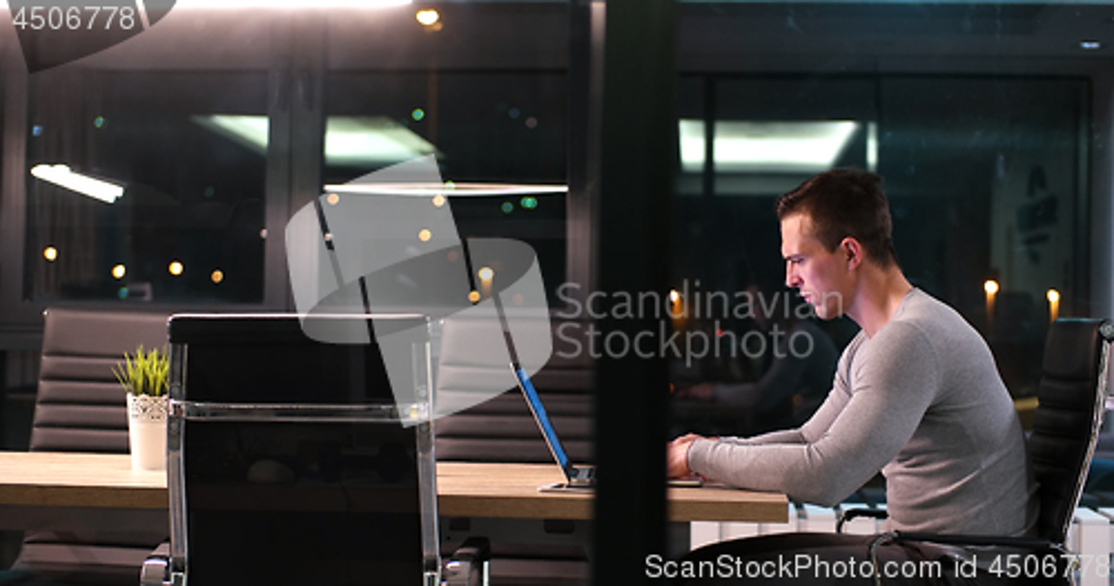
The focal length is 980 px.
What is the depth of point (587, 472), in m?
1.934
